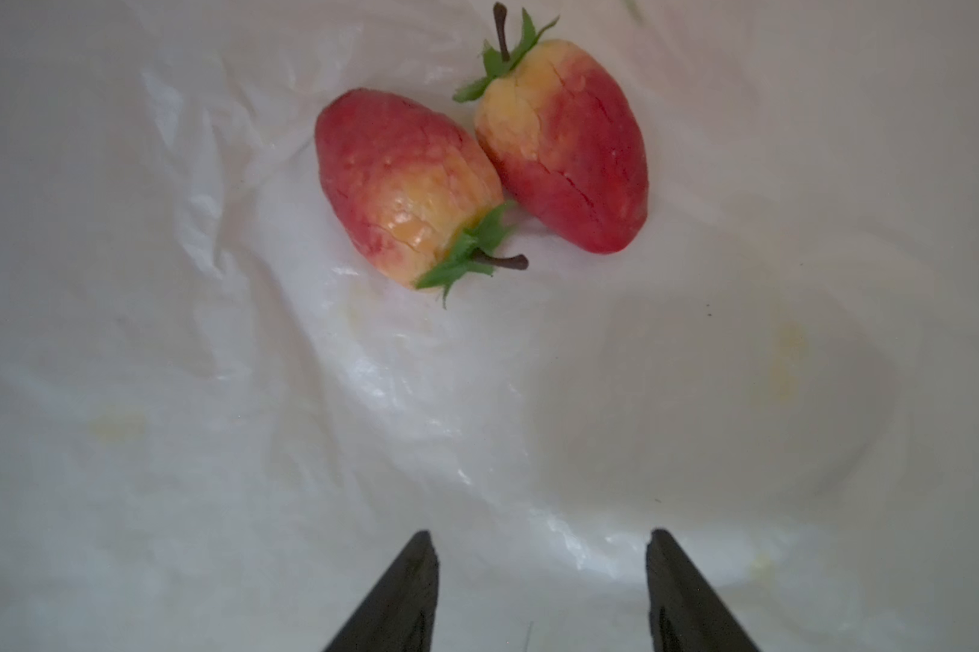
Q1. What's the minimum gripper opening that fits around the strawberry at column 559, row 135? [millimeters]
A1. 55 mm

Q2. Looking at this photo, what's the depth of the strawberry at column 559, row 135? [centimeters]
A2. 14.5 cm

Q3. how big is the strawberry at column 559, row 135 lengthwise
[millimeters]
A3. 95 mm

